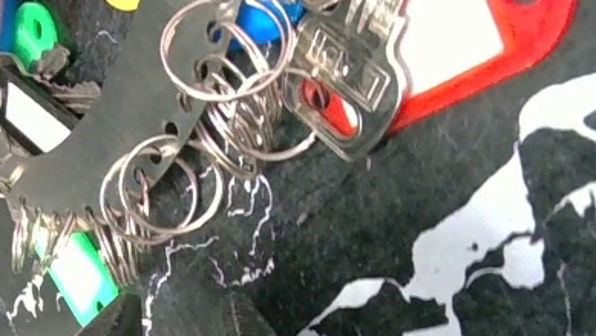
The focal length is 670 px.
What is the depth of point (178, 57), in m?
0.136
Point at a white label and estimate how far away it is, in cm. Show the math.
Pixel: (452, 40)
Edges: (399, 48), (487, 5)
Span in pixels = √((487 - 399)² + (48 - 5)²) = 98 px
True span ≈ 1.4 cm
Distance = focal length · true span / span in pixels = 670 · 1.4 / 98 = 9.6 cm
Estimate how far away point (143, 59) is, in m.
0.143
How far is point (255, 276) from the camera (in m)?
0.146
